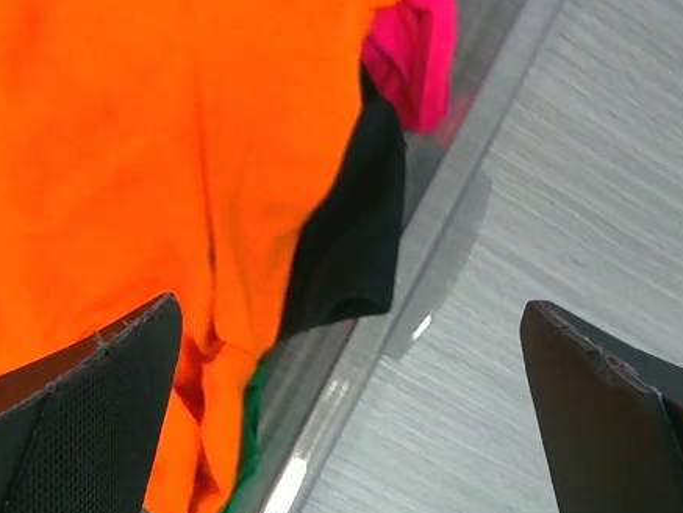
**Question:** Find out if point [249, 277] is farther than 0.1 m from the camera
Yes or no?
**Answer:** yes

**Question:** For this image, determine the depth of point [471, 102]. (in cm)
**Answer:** 26.3 cm

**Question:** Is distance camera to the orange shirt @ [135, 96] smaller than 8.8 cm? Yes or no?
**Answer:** no

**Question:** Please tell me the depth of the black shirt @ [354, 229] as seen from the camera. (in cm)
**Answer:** 26.4 cm

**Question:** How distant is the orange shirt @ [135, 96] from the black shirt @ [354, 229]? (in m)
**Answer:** 0.103 m

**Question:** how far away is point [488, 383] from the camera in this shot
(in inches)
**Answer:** 14.0 in

